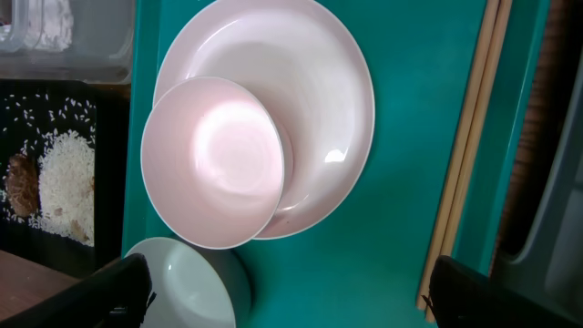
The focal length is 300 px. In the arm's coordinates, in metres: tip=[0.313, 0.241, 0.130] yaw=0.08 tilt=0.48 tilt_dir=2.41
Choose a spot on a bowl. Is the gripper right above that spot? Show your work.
Bowl: pixel (214, 158)
Spot straight below the gripper: (345, 201)
Offset right in the picture ≈ -0.119 m
Offset up in the picture ≈ 0.024 m
Picture right, in the arm's axes = (cos(yaw), sin(yaw)) = (cos(0.08), sin(0.08)) = (0.997, 0.080)
Picture up, in the arm's axes = (-sin(yaw), cos(yaw)) = (-0.080, 0.997)
Move = offset right × picture right + offset up × picture up = -0.119 × (0.997, 0.080) + 0.024 × (-0.080, 0.997) = (-0.121, 0.014) m
New position = tip + move = (0.313, 0.241) + (-0.121, 0.014) = (0.192, 0.255) m
Length of the move = √((-0.121)² + 0.014²) = 0.122 m
Lined up (within 0.02 m)? 0.122 ≥ 0.02, so no
